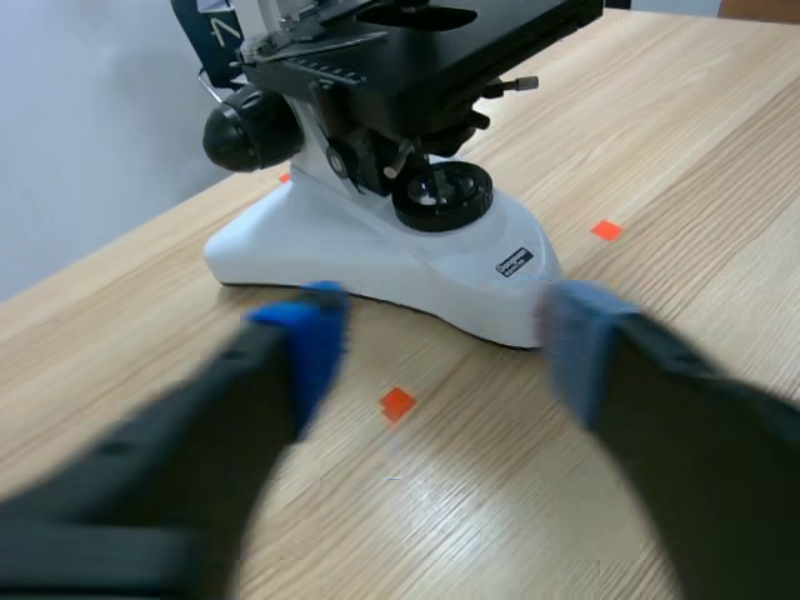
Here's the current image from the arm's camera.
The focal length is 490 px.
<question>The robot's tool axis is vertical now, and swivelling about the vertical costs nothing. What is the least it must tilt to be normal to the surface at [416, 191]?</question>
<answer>5 deg.</answer>
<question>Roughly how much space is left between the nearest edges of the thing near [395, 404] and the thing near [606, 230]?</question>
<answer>19.7 centimeters.</answer>
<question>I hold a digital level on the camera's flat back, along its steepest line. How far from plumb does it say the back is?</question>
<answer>44 deg.</answer>
